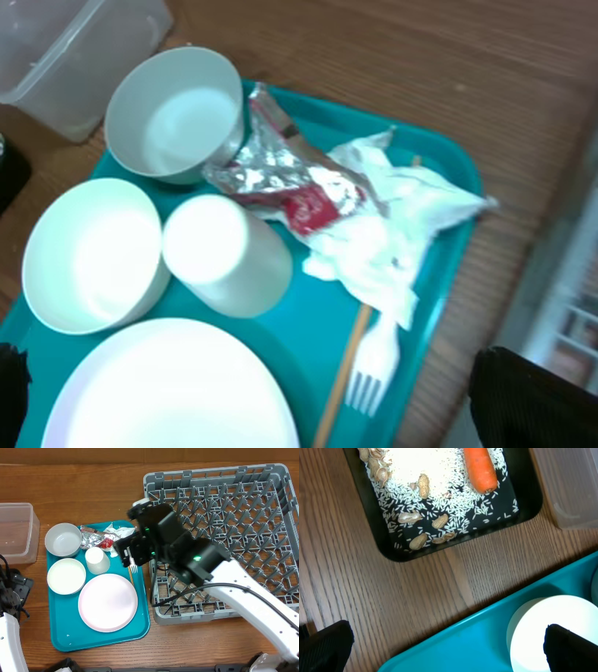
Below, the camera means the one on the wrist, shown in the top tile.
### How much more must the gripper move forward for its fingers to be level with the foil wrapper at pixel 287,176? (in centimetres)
Approx. 22.2 centimetres

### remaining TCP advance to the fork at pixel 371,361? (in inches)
Approx. 6.4 inches

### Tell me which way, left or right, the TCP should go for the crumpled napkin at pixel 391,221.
Right

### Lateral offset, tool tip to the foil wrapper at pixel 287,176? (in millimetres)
Right by 25 millimetres

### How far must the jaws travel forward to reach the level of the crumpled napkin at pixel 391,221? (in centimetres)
Approx. 20.6 centimetres

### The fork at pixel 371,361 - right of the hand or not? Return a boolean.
True

